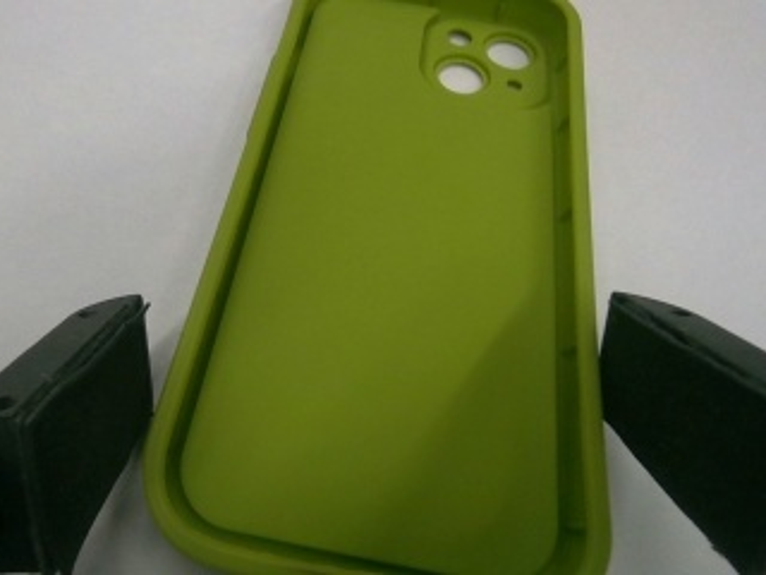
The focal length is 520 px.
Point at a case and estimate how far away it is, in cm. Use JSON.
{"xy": [408, 298], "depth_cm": 9.8}
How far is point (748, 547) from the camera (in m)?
0.065
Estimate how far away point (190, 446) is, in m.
0.084
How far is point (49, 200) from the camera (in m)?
0.119
